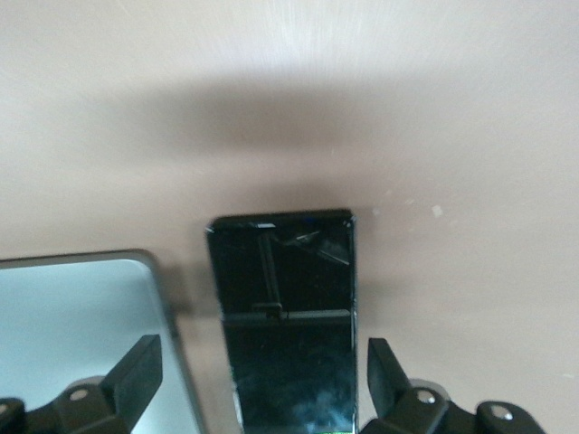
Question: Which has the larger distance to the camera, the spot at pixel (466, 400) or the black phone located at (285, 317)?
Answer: the spot at pixel (466, 400)

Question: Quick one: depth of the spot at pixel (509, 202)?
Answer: about 16.7 cm

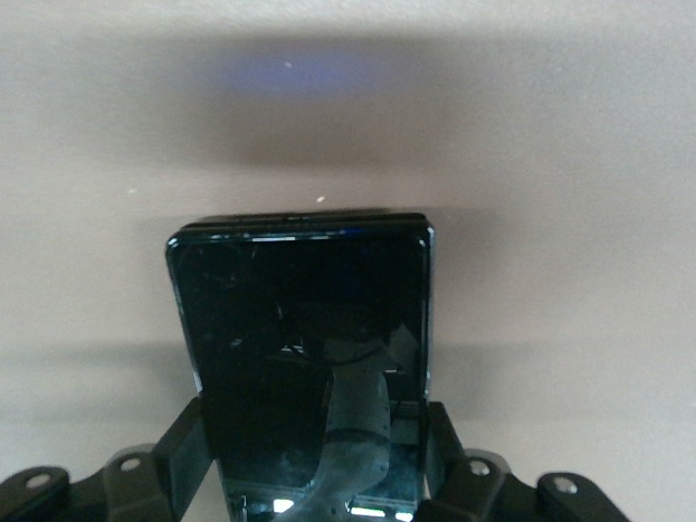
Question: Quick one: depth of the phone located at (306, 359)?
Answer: about 12.6 cm

